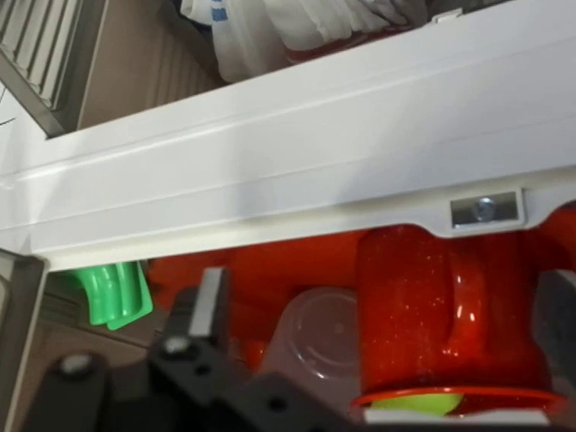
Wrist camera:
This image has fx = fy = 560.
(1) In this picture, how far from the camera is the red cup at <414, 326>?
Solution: ~0.231 metres
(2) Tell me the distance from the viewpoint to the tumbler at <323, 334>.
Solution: ~0.323 metres
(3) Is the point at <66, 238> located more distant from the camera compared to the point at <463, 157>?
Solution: yes
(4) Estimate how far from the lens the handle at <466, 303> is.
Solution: ~0.219 metres
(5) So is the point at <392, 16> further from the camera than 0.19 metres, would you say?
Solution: yes
